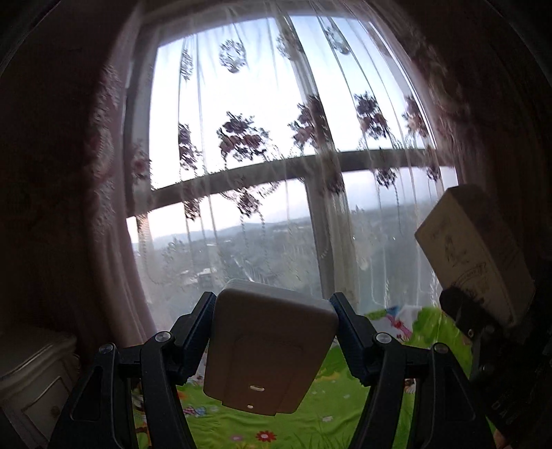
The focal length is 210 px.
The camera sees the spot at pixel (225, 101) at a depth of 62.1 cm.
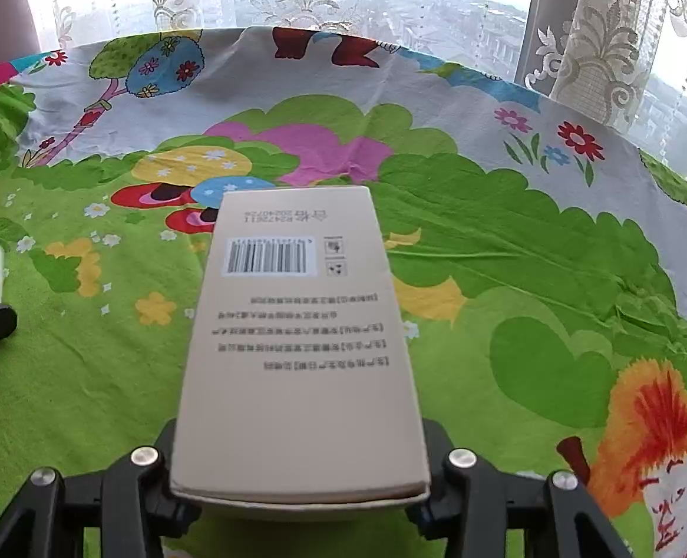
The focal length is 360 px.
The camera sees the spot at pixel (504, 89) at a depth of 25.3 cm.
